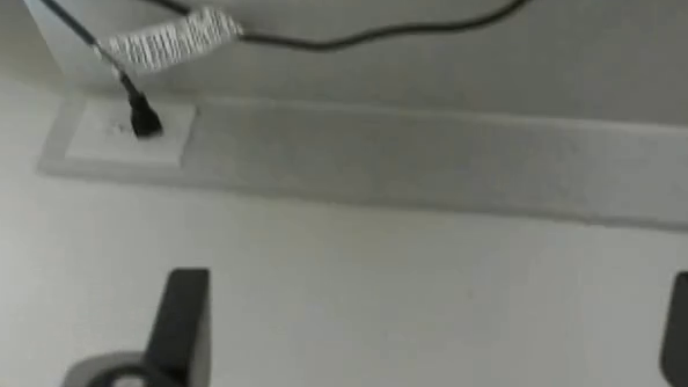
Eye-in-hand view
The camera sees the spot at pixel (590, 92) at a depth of 788 millimeters.
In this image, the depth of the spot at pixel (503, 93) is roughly 809 millimeters.
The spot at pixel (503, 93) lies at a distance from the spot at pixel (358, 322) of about 253 millimeters.
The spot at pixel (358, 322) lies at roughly 766 millimeters from the camera.
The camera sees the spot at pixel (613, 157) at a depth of 812 millimeters.
